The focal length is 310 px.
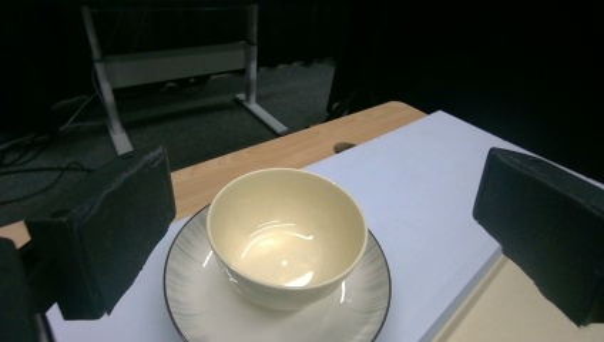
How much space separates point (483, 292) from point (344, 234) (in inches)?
5.79

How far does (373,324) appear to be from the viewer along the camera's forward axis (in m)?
0.23

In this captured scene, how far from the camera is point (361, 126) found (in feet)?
1.84

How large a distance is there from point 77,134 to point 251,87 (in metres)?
0.95

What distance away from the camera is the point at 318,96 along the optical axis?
7.196 ft

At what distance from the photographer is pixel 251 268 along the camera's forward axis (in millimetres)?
273

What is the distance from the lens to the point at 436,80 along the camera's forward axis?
3.245ft

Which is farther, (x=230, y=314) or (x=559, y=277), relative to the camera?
(x=230, y=314)

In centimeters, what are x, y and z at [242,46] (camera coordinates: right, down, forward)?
(-33.4, -70.3, 173.5)

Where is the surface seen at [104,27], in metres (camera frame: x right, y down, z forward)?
(-1.021, -0.742, 1.585)

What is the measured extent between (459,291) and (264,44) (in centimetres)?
232.0

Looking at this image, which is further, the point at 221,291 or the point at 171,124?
the point at 171,124

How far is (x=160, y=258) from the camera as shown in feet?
0.91

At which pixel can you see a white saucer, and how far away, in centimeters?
(193,299), 23.6 centimeters

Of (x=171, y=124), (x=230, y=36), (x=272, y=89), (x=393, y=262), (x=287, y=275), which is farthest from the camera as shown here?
(x=272, y=89)

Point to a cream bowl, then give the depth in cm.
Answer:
(285,231), 30.1 cm

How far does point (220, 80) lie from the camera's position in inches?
88.78

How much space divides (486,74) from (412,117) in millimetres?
395

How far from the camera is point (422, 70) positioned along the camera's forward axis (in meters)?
1.03
